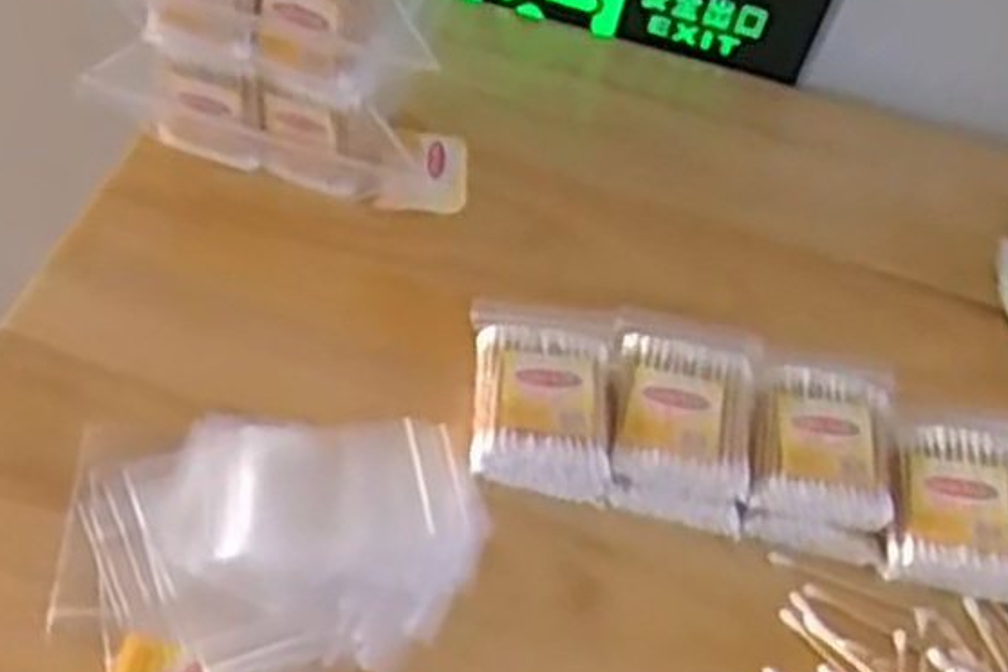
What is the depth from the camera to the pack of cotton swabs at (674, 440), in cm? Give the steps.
Edges: (690, 326), (677, 523)
True size across the line of sight ≈ 8.7 cm
Apparent size = √((690 − 677)² + (523 − 326)²) = 197 px
Focal length ≈ 1360 px
Distance = focal length × true size / apparent size = 1360 × 8.7 / 197 = 60.1 cm
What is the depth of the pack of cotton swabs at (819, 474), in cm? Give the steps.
Edges: (815, 360), (816, 555)
True size across the line of sight ≈ 8.5 cm
Apparent size = √((816 − 815)² + (555 − 360)²) = 195 px
Distance = focal length × true size / apparent size = 1360 × 8.5 / 195 = 59.3 cm
